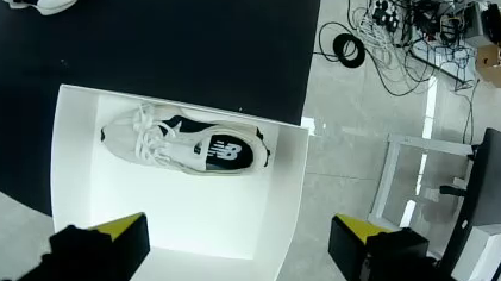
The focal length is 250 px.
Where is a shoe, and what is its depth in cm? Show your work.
Position in the image: (152, 135)
Edges: (180, 169), (190, 118)
Apparent size = sqrt((190 - 180)**2 + (169 - 118)**2) = 52 px
Physical size ~ 8.4 cm
Depth = focal length * physical size / apparent size = 250 * 8.4 / 52 = 40.4 cm
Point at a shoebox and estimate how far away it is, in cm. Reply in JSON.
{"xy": [221, 231], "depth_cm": 48.2}
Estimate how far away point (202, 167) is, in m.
0.365
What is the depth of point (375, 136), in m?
1.318
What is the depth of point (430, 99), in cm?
133.8
